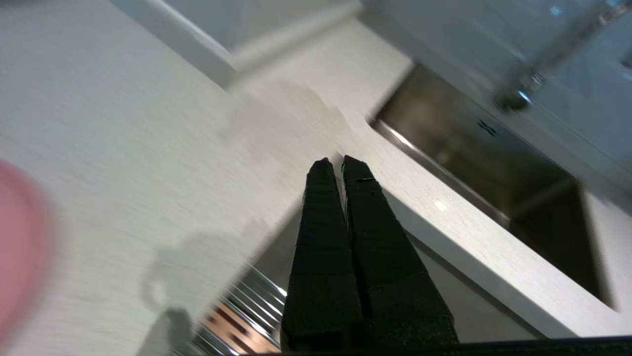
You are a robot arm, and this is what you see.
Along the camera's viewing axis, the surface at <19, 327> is 21.1 centimeters out.
